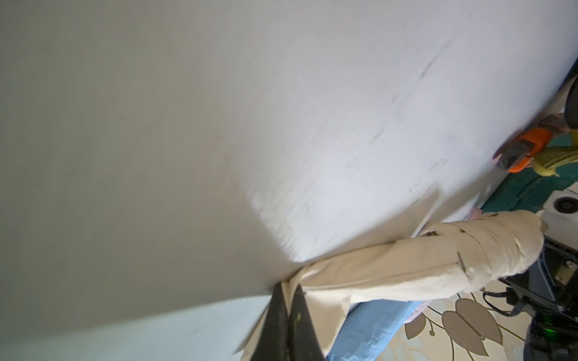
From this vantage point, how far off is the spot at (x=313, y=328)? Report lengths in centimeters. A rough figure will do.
approximately 7 cm

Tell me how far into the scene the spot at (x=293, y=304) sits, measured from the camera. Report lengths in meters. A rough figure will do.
approximately 0.08 m

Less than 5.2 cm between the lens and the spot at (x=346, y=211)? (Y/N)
N

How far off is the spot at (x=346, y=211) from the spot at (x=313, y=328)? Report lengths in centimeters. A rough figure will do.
approximately 4 cm

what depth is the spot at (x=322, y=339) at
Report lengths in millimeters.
approximately 111 mm

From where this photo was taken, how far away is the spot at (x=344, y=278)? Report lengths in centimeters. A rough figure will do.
approximately 11 cm

